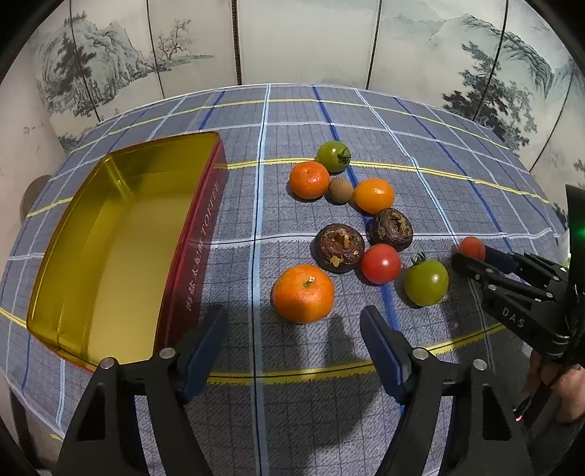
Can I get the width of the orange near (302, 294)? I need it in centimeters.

Maybe 4.1 centimeters.

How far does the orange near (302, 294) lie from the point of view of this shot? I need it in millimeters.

Looks like 134 millimeters.

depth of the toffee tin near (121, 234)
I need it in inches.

7.5 inches.

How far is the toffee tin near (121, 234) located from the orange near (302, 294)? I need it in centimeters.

20.4 centimeters

